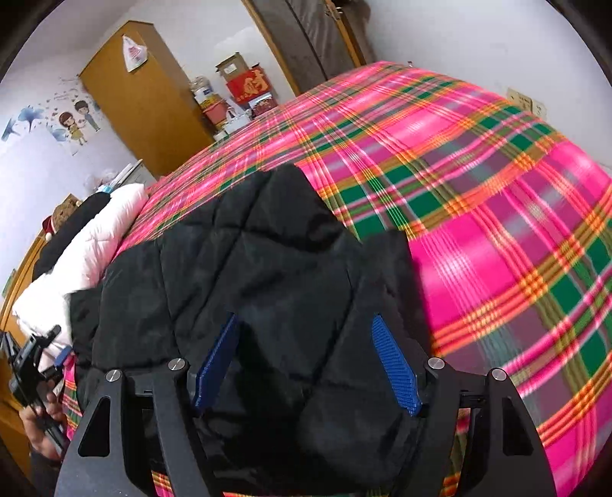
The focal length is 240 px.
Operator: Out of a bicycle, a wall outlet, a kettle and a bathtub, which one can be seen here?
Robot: outlet
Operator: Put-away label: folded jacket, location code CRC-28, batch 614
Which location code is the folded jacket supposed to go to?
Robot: CRC-28
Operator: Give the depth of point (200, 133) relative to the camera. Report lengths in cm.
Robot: 190.0 cm.
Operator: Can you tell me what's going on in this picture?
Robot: A gripper with blue pads is held over a black padded garment lying on a bright plaid bed cover in a bedroom.
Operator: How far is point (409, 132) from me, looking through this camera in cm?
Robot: 35.5 cm.
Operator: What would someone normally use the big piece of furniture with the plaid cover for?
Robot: sleeping or resting
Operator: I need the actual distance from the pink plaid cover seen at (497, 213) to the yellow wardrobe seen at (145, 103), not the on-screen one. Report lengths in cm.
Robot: 258.8 cm.
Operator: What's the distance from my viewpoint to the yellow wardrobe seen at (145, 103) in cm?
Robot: 149.2 cm.
